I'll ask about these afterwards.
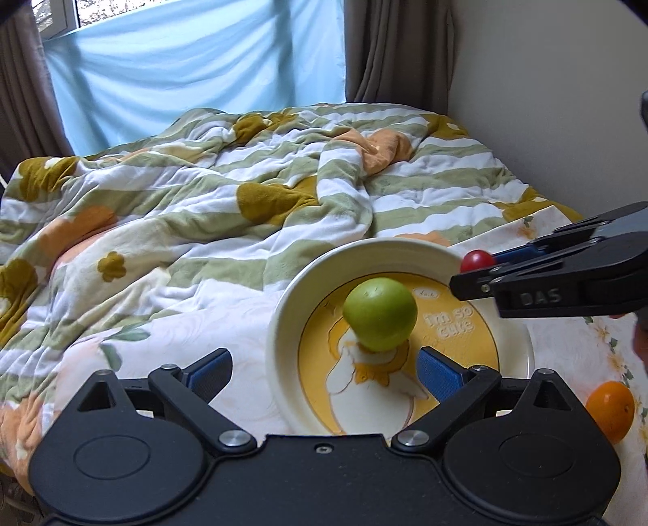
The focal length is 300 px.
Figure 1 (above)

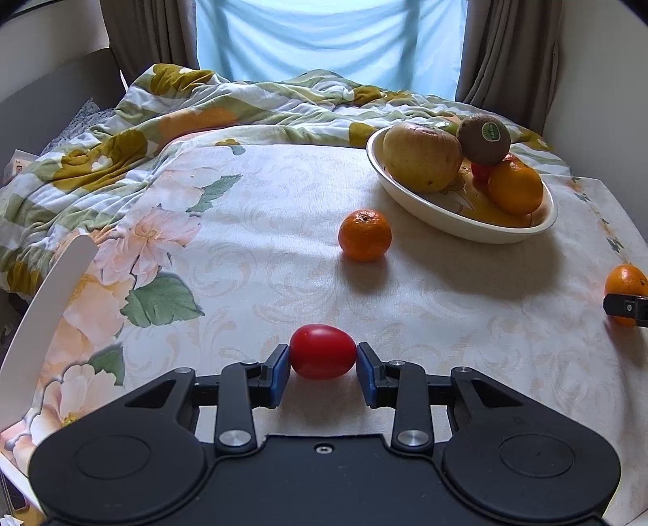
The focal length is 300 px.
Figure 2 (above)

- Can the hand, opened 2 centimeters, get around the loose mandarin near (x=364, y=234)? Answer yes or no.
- no
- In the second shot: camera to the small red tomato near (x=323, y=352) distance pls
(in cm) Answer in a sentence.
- The small red tomato near (x=323, y=352) is at a depth of 13.3 centimeters.
